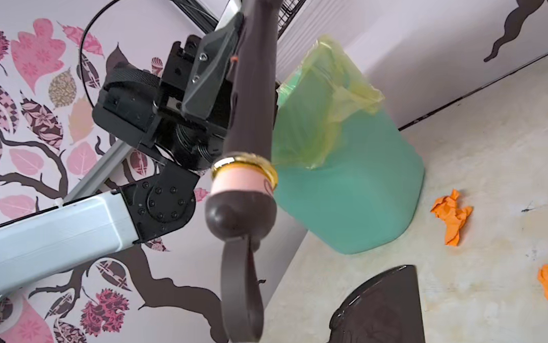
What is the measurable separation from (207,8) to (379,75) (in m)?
0.443

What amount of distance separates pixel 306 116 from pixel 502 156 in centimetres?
27.3

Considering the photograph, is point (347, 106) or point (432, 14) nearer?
point (347, 106)

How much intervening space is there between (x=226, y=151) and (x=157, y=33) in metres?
0.827

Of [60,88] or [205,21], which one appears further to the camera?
[205,21]

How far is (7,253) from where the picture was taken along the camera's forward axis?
1.105ft

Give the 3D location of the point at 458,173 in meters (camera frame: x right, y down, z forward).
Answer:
(0.282, 0.004, 0.500)

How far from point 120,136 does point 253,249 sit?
288 millimetres

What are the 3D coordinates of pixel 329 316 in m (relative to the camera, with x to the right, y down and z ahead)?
(0.091, 0.223, 0.537)

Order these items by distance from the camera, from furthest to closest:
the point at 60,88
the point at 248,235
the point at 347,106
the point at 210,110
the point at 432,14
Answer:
the point at 60,88 → the point at 432,14 → the point at 347,106 → the point at 210,110 → the point at 248,235

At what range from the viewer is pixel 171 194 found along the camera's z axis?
0.364 metres

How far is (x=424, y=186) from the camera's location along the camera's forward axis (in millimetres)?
552

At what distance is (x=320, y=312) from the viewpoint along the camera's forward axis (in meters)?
0.567

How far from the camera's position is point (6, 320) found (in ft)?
2.061

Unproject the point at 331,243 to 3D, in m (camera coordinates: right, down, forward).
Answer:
(0.103, 0.120, 0.592)

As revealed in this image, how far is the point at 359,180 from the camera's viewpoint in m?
0.486

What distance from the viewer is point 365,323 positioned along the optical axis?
439 millimetres

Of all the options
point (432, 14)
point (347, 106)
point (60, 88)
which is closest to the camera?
point (347, 106)

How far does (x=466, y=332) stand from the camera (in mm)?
317

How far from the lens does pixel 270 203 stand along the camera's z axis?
14.5cm

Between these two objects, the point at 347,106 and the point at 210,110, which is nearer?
the point at 210,110

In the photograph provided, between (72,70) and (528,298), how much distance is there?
87.6cm

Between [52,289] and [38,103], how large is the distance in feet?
1.128
